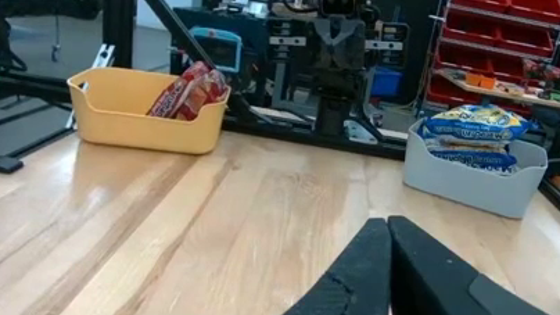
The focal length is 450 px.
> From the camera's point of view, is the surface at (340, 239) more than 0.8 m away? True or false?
false
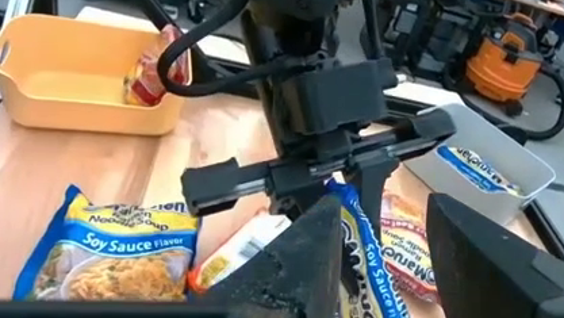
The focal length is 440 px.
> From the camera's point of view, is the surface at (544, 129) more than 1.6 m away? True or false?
true
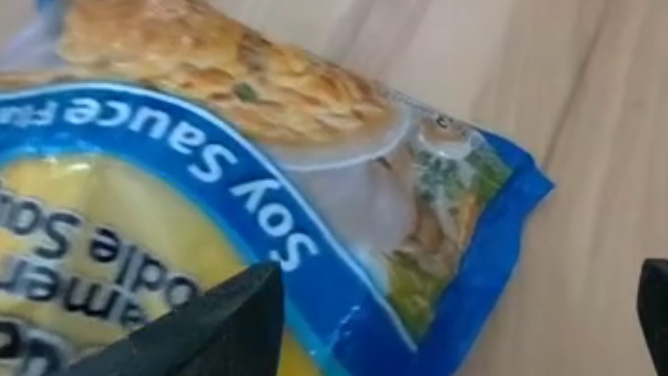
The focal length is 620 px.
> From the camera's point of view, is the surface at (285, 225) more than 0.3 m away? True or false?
false
